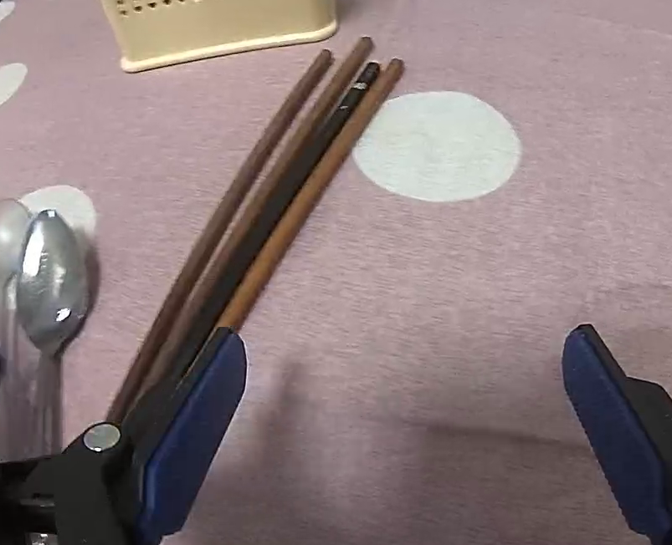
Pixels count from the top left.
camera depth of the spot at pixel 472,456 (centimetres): 13.4
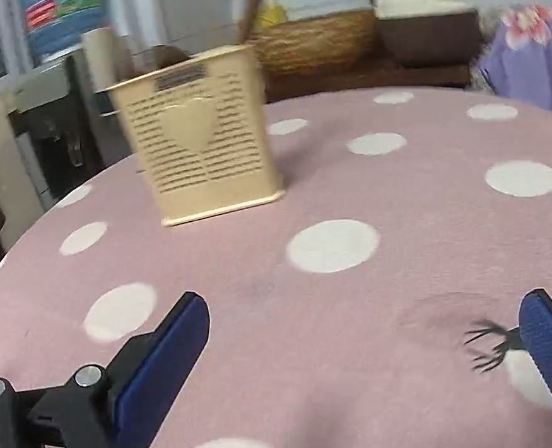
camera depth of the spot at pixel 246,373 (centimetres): 21.5
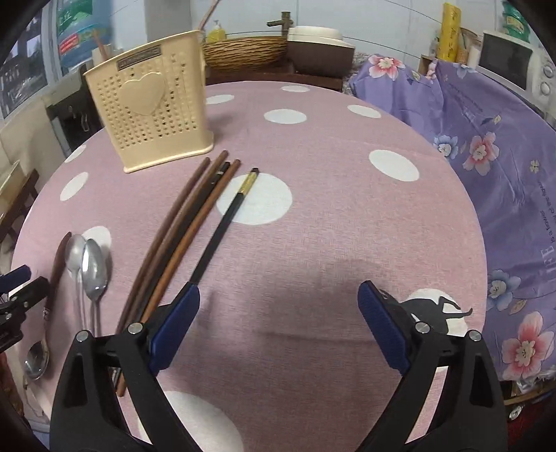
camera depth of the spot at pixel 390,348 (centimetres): 6.7
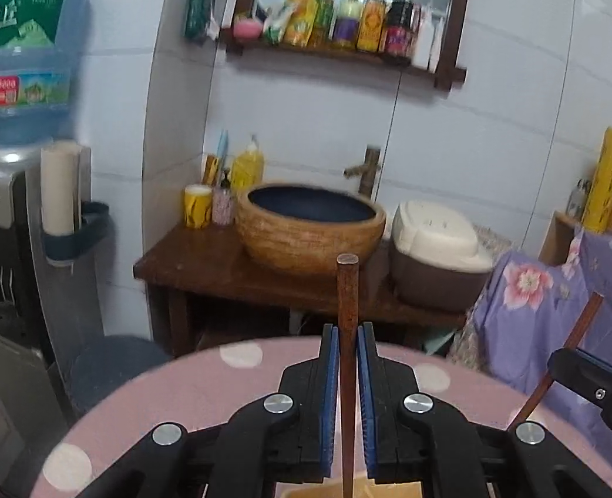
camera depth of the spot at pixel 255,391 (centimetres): 49.0
